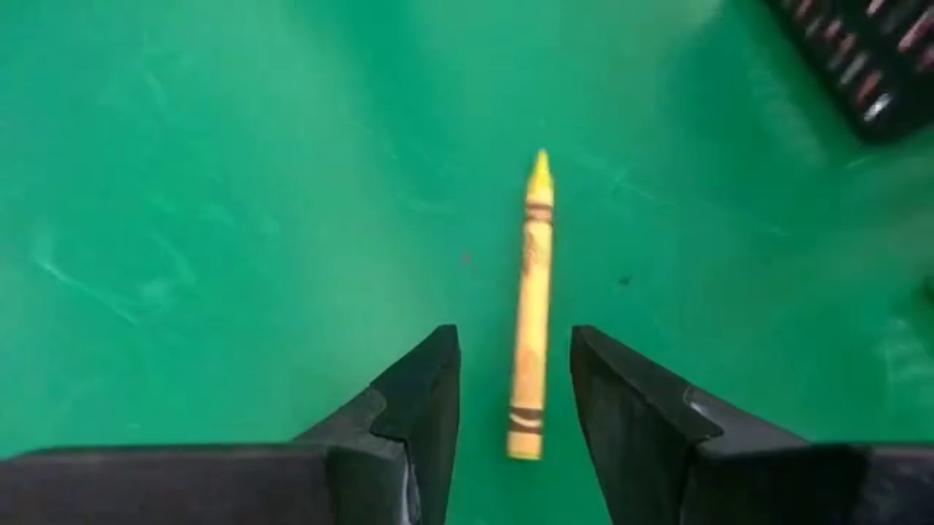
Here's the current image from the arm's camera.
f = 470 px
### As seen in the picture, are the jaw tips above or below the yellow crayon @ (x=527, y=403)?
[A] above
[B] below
[A]

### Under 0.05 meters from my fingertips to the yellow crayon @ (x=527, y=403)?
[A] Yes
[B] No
[A]

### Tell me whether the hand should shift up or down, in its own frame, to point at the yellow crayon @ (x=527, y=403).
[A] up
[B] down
[B]

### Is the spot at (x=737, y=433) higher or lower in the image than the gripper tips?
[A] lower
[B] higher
[A]

